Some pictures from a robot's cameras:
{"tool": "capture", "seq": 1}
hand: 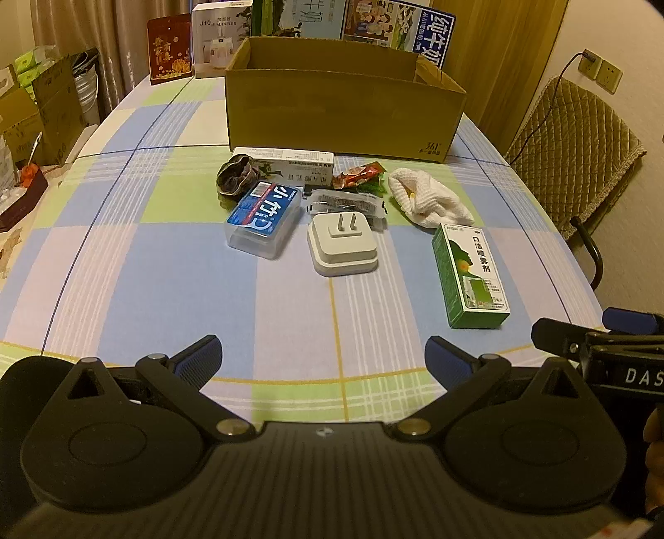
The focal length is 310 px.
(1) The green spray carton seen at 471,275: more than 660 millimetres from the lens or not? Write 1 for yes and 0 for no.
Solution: 0
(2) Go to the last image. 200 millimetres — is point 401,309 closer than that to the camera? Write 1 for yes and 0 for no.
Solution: 0
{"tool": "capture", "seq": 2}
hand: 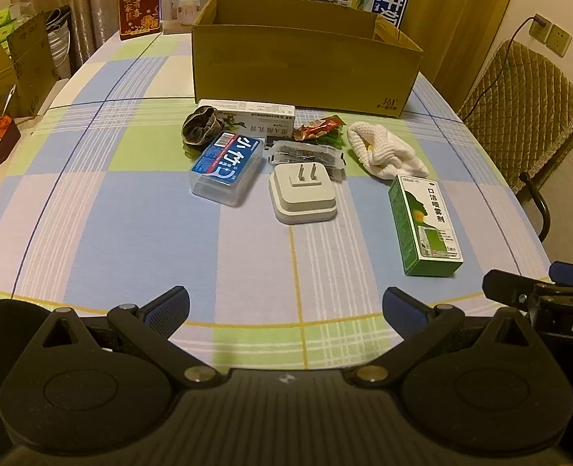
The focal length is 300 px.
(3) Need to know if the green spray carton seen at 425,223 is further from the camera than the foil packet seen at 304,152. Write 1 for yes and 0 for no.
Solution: 0
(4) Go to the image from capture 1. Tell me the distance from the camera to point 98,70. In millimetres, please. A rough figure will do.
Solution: 1063
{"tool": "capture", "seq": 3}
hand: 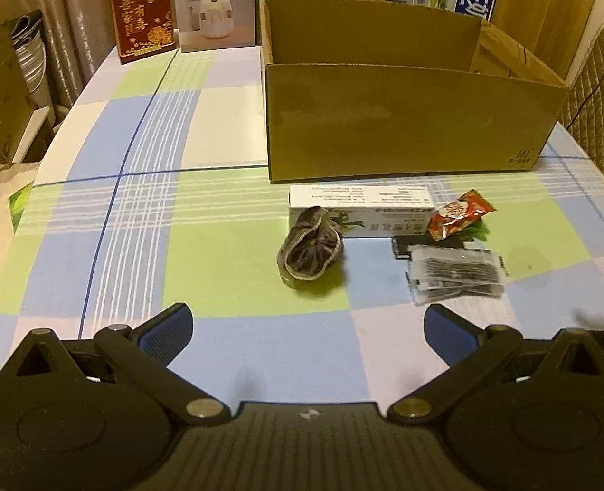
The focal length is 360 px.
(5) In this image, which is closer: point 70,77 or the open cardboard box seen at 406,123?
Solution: open cardboard box seen at 406,123
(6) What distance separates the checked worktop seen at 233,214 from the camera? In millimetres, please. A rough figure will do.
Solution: 330
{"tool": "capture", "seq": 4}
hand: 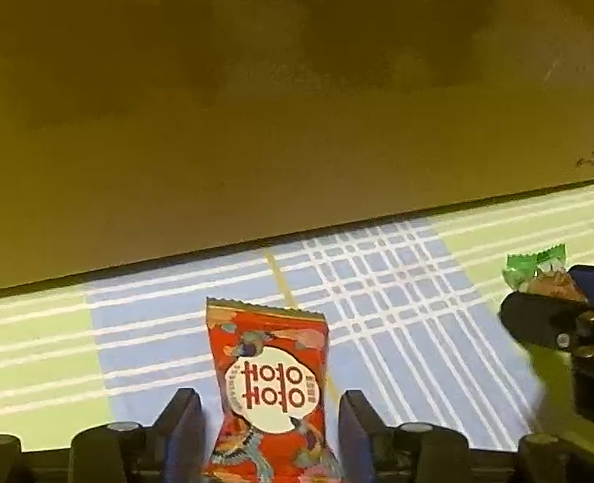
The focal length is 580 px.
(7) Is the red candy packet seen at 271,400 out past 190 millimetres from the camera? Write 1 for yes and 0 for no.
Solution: 0
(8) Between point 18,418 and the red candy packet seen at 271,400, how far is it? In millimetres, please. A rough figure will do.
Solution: 80
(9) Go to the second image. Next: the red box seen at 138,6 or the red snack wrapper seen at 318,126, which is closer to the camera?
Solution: red snack wrapper
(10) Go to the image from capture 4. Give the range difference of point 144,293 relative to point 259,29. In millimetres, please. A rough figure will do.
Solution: 53
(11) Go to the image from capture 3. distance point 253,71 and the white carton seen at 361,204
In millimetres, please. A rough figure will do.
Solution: 334
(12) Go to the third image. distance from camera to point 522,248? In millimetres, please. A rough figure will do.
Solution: 315
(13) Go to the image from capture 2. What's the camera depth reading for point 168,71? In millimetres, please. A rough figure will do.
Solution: 456
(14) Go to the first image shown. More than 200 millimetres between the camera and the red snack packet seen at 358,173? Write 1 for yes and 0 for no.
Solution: 1
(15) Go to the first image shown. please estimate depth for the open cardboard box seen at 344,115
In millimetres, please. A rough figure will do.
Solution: 387
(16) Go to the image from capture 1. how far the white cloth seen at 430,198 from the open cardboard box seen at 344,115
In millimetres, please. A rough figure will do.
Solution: 167
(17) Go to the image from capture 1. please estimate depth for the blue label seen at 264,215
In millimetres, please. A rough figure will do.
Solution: 301
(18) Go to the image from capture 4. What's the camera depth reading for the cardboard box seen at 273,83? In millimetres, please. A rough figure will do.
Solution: 161
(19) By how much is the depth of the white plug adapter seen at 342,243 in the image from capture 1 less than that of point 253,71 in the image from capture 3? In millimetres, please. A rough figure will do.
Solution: 201
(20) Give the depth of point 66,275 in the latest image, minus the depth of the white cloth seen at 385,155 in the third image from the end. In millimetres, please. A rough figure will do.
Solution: -136
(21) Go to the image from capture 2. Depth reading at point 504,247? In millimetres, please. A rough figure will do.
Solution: 319
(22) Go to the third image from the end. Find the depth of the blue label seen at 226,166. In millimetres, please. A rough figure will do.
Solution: 291
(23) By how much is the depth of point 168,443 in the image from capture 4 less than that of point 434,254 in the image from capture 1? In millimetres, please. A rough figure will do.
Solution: 236
